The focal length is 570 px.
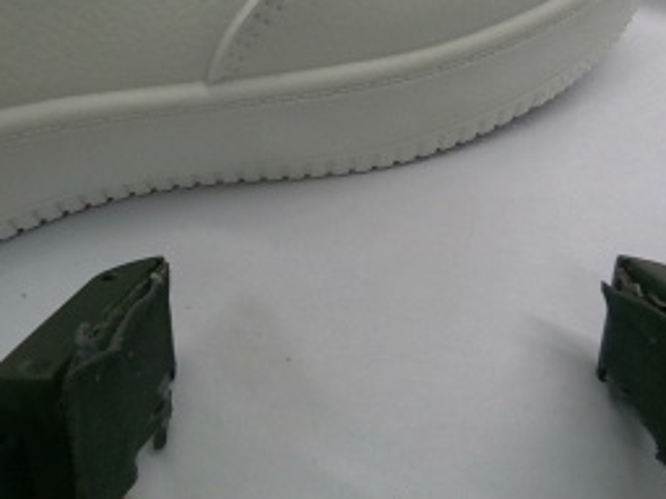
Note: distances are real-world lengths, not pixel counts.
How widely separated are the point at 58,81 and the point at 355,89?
55 mm

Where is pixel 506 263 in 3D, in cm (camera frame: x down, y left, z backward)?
(0.3, -3.6, -11.8)

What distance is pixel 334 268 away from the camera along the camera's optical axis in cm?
11.8

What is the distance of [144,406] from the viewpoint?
0.250 ft

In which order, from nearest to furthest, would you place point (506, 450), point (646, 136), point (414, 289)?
point (506, 450), point (414, 289), point (646, 136)

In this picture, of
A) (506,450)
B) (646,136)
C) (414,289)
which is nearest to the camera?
(506,450)

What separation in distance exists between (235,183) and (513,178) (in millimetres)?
66

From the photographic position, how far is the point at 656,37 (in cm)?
17.0

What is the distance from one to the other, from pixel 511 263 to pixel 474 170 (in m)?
0.028

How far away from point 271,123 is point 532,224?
61 millimetres

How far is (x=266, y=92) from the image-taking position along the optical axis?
0.364ft

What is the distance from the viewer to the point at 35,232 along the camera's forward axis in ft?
0.402

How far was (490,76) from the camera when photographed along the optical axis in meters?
0.125

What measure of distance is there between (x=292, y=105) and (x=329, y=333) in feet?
0.152

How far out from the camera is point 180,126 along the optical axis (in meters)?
0.113

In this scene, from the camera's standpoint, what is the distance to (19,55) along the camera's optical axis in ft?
0.313

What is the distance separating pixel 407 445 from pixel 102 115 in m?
0.081

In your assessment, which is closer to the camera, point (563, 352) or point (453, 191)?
point (563, 352)

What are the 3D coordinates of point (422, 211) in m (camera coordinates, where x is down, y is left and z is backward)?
(-0.008, -0.020, -0.127)

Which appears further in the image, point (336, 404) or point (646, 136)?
point (646, 136)

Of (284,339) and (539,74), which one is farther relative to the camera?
(539,74)

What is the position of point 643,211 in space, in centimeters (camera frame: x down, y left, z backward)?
(-0.9, -7.0, -12.6)

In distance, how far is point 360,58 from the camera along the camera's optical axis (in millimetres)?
112
